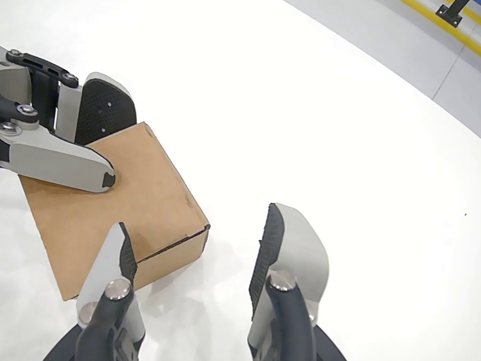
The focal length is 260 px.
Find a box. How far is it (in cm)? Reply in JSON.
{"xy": [167, 226], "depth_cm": 14.5}
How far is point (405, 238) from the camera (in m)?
0.234
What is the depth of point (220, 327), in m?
0.206
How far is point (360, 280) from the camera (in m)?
0.221
